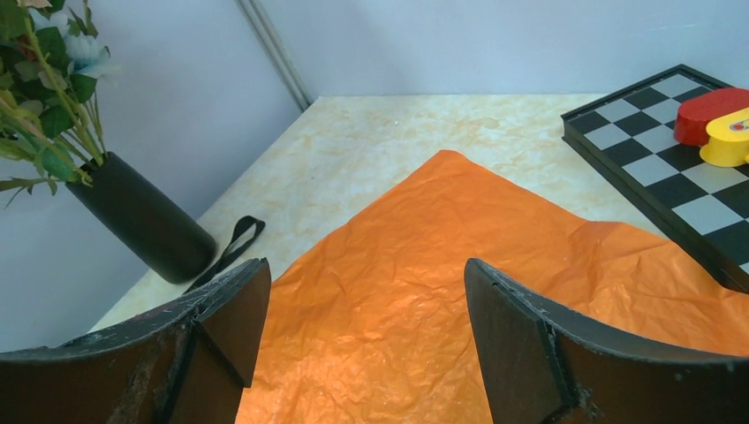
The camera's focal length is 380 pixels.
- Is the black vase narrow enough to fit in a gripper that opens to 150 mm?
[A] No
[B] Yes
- [B] Yes
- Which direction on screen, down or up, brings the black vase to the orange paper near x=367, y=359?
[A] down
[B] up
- [A] down
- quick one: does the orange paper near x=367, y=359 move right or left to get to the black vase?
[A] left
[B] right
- [A] left
